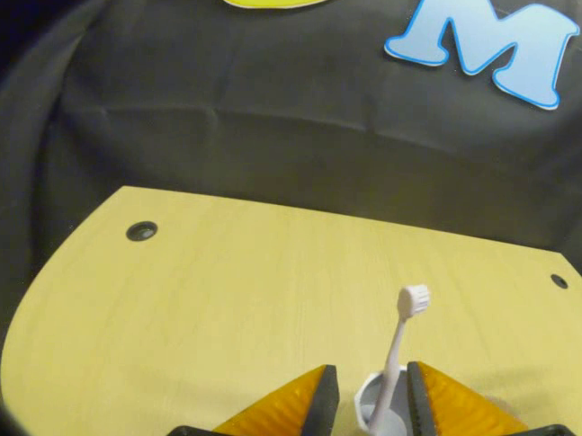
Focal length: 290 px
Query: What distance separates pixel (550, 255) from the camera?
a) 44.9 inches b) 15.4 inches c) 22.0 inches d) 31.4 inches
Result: c
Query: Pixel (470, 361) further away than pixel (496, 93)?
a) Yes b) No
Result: b
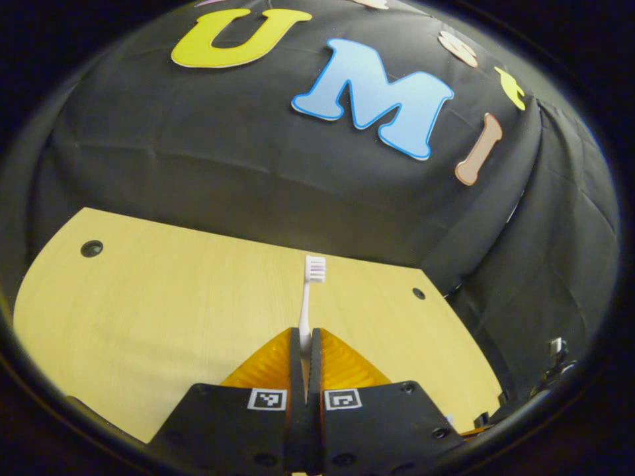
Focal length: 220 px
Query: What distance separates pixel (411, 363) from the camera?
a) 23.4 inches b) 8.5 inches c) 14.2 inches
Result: c
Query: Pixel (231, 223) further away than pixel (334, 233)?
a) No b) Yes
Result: a
